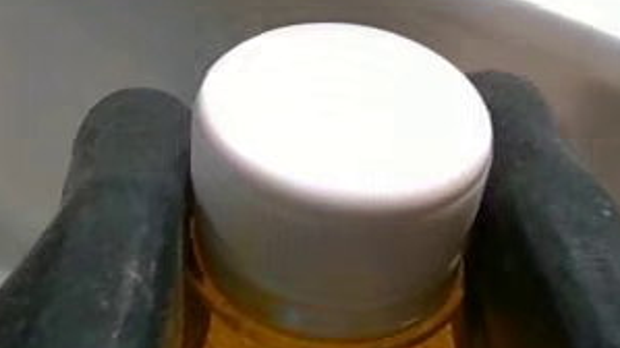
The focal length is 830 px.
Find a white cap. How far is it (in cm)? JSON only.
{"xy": [341, 141], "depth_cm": 7.4}
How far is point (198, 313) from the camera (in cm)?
8.3
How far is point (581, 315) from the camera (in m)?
0.06
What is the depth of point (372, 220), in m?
0.07
